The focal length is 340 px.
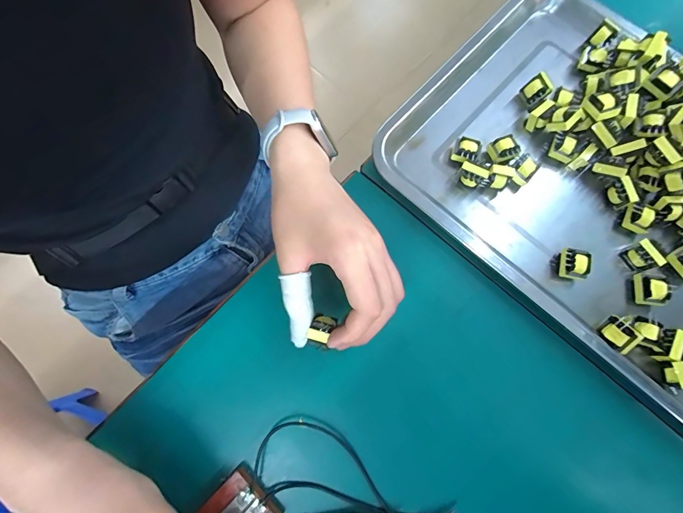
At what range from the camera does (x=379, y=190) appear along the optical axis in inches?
12.86

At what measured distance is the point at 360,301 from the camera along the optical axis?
0.224 metres

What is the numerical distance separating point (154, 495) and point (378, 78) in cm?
214.3

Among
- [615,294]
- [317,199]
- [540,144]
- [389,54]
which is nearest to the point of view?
[317,199]

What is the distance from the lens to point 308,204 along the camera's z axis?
246 millimetres

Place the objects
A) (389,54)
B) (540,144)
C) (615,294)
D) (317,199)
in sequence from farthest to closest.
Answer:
(389,54) > (540,144) > (615,294) > (317,199)

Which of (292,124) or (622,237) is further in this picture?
(622,237)

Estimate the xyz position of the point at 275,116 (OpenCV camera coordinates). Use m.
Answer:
(-0.051, -0.110, 0.269)

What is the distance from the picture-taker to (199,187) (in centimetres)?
36.1

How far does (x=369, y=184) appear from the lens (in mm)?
331

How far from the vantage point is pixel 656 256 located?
28.0 cm

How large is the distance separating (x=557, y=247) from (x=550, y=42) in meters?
0.224

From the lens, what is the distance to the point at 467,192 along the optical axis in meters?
0.324

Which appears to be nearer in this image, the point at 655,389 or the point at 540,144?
the point at 655,389

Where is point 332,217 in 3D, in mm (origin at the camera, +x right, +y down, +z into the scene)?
(-6, -27, 238)

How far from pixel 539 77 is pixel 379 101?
1828 millimetres

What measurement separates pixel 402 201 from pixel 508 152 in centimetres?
10.4

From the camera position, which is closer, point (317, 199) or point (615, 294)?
point (317, 199)

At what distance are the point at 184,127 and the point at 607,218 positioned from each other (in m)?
0.397

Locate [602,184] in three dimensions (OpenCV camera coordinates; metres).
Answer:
(0.243, -0.067, 0.317)

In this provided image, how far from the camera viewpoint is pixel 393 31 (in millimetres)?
1873

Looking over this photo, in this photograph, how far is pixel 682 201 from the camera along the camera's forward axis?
0.941 feet

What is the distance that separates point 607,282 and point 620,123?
14.1 cm
